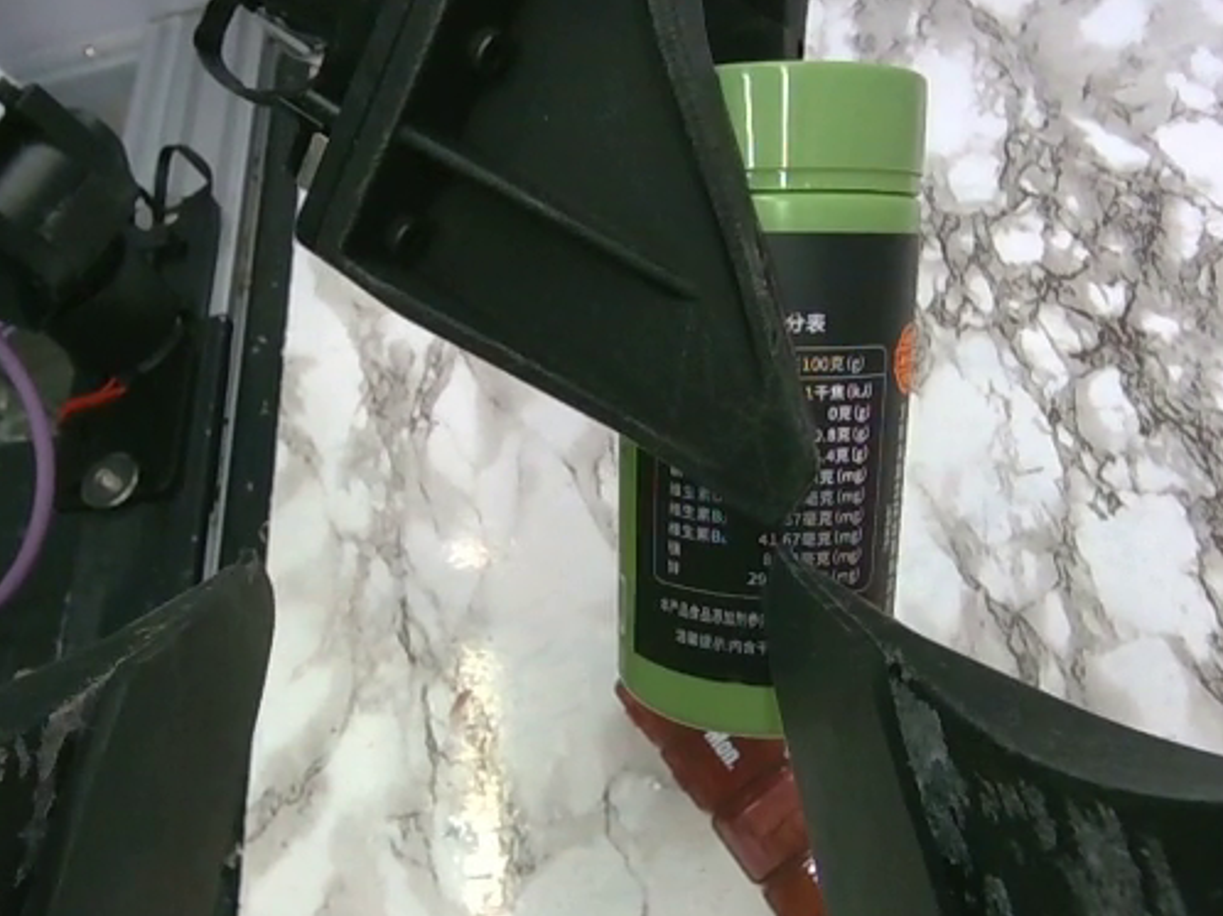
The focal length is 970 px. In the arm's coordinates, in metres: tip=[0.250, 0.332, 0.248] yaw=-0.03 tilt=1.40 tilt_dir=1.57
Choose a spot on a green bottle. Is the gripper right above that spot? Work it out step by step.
Green bottle: pixel (828, 131)
Spot straight below the gripper: (659, 837)
Error right in the picture ~ 0.054 m
Error up in the picture ~ 0.057 m
Picture right, in the arm's axes = (cos(yaw), sin(yaw)) = (cos(-0.03), sin(-0.03)) = (1.000, -0.030)
Picture up, in the arm's axes = (-sin(yaw), cos(yaw)) = (0.030, 1.000)
Move = error right * picture right + error up * picture up = 0.054 * (1.000, -0.030) + 0.057 * (0.030, 1.000) = (0.056, 0.055) m
Target = tip + move = (0.250, 0.332) + (0.056, 0.055) = (0.306, 0.387) m
Length of the move = sqrt(0.056**2 + 0.055**2) = 0.078 m
Lined up (within 0.02 m)? 0.078 >= 0.02, so no
